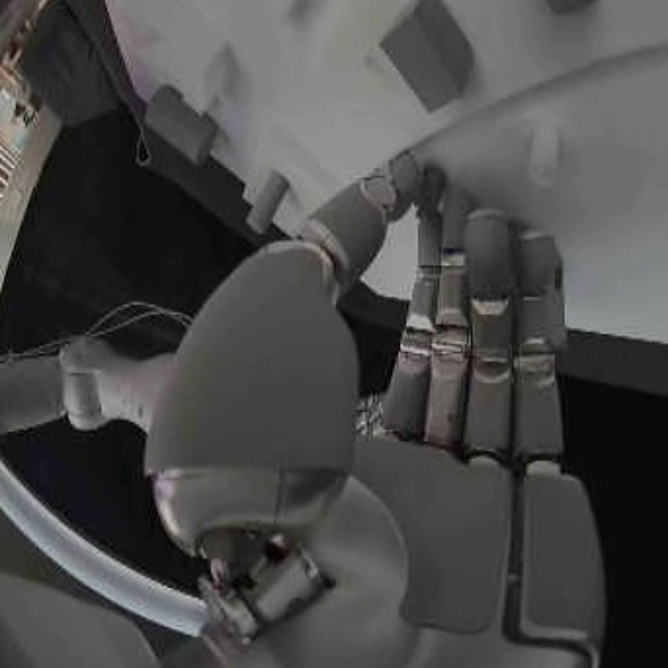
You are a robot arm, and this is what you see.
Comparing how far the spot at (375, 143) and the spot at (493, 88) are from the camera, the nearer is the spot at (493, 88).
The camera sees the spot at (440, 96) at a depth of 5.1 cm.
From where the picture was taken, the spot at (461, 43) is about 4.6 cm away.
The spot at (602, 338) is at a depth of 13.3 cm.
Along the camera's viewing axis, the spot at (219, 118) is 17.5 cm out.
From where the picture was taken, the spot at (321, 69) is about 9.0 cm away.
